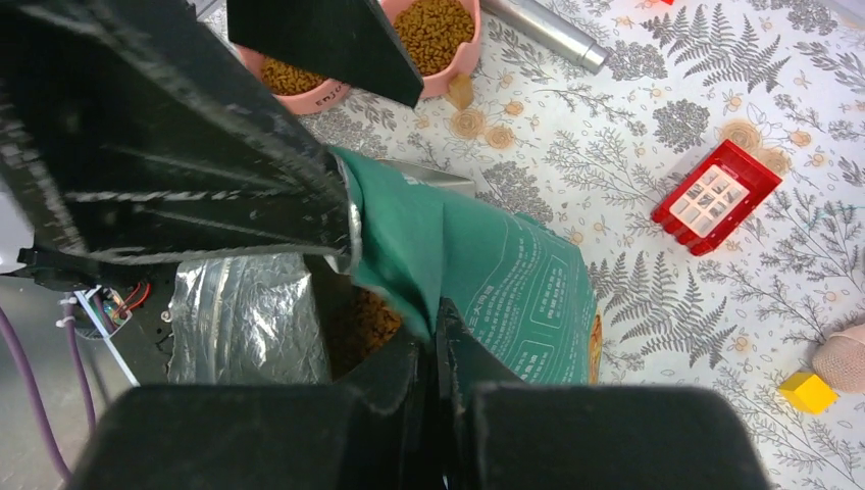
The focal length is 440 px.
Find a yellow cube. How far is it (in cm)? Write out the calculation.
Position in the image: (806, 390)
Edge pixels: (794, 406), (820, 380)
Size in pixels = √((820 − 794)² + (406 − 380)²) = 37 px
Actual size ≈ 3.1 cm
Depth = focal length × actual size ÷ size in pixels = 440 × 3.1 ÷ 37 = 36.9 cm
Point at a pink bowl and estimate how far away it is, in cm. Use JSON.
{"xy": [319, 99], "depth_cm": 50.3}
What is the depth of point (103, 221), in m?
0.107
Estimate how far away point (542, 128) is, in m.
0.494
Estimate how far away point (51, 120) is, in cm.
8.3
